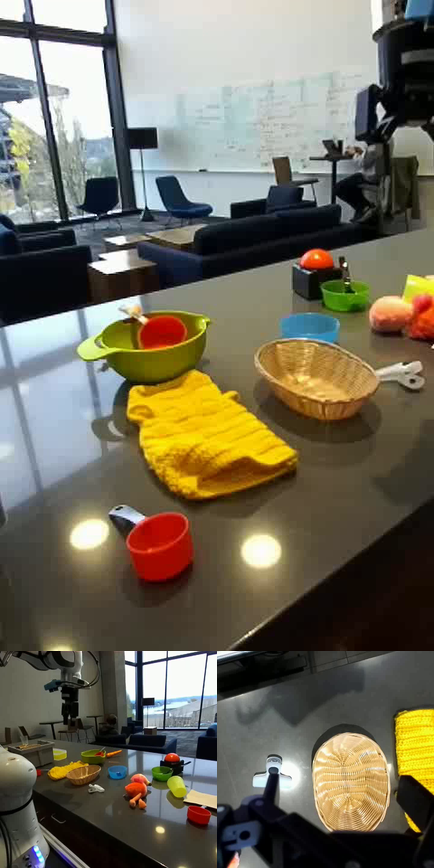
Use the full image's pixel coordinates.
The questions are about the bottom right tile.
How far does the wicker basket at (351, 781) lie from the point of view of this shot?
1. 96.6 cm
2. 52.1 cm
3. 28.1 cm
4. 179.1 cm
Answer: 2.
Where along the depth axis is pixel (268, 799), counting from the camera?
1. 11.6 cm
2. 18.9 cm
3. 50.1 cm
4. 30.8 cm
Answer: 1.
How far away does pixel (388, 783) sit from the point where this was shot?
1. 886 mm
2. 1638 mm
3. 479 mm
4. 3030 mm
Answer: 3.
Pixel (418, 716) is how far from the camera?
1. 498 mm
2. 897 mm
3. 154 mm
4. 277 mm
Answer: 1.
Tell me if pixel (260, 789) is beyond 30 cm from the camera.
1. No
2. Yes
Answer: 2.
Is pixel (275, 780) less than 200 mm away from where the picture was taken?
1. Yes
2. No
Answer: 1.
